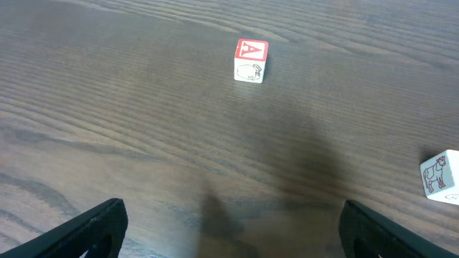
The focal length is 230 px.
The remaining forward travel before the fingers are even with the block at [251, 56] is 6 in.
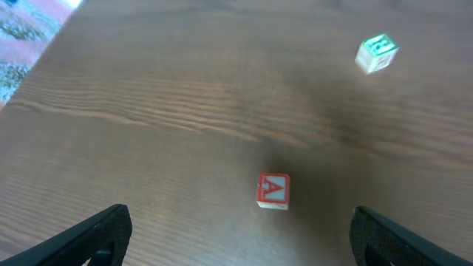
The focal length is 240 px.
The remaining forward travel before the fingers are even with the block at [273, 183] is 5 in.
